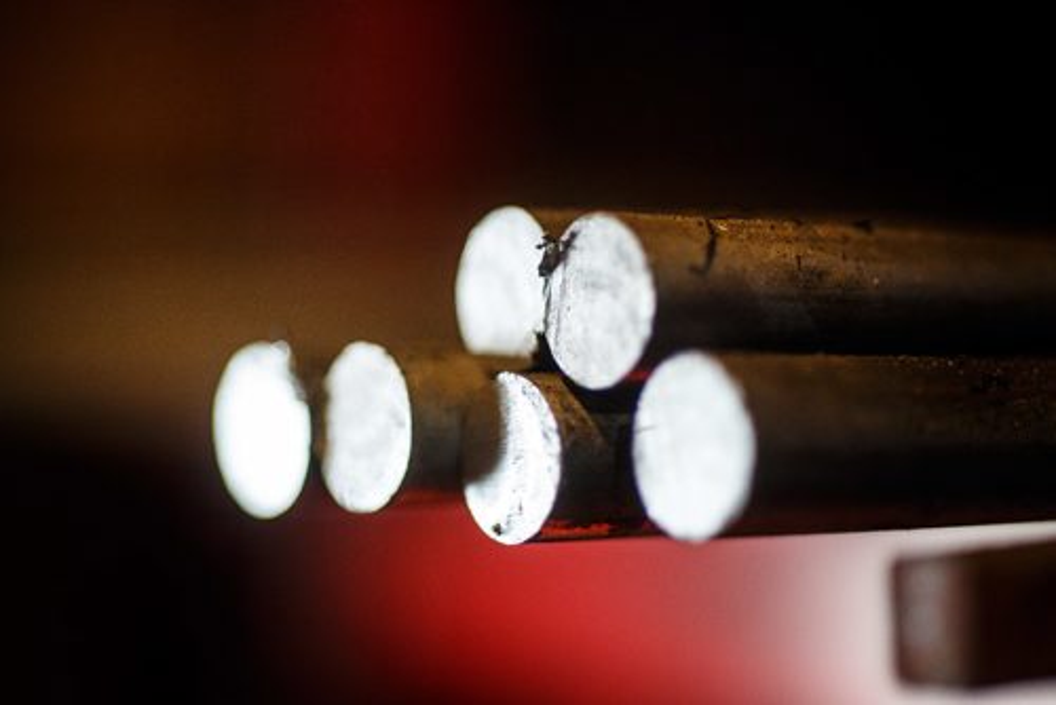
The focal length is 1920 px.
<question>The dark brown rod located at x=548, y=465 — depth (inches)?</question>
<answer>Somewhere near 12.5in.</answer>
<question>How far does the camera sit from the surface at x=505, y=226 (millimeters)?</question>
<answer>The surface at x=505, y=226 sits about 342mm away.</answer>
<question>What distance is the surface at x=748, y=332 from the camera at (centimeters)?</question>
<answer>The camera is 31.1cm from the surface at x=748, y=332.</answer>
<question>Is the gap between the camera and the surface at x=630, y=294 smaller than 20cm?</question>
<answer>nope</answer>
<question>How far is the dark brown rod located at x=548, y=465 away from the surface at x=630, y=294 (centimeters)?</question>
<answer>They're about 3.3cm apart.</answer>
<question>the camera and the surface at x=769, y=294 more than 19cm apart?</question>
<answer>yep</answer>
